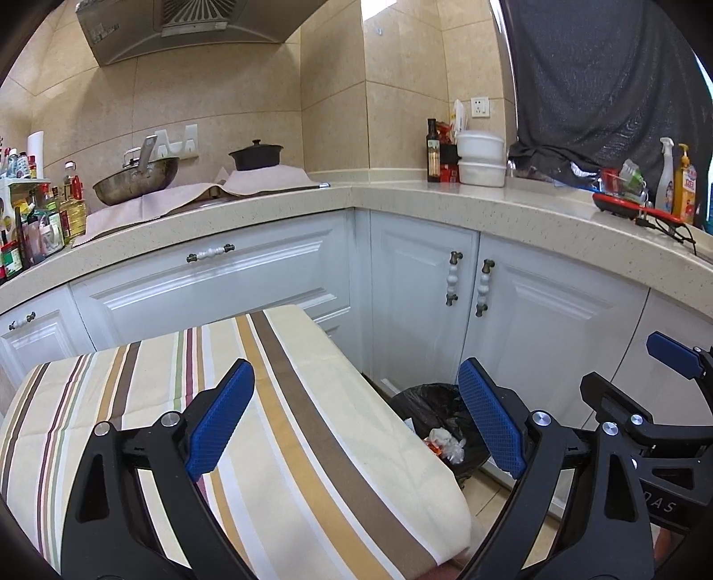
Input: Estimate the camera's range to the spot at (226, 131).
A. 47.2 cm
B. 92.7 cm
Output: B
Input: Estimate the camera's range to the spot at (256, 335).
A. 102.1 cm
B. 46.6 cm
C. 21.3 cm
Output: B
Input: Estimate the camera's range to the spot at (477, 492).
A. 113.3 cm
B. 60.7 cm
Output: B
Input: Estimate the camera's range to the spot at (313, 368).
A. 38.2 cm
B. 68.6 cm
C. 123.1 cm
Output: A
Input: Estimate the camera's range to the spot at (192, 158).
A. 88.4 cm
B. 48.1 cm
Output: A
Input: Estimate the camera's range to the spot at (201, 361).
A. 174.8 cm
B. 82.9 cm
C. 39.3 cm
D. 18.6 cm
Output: C
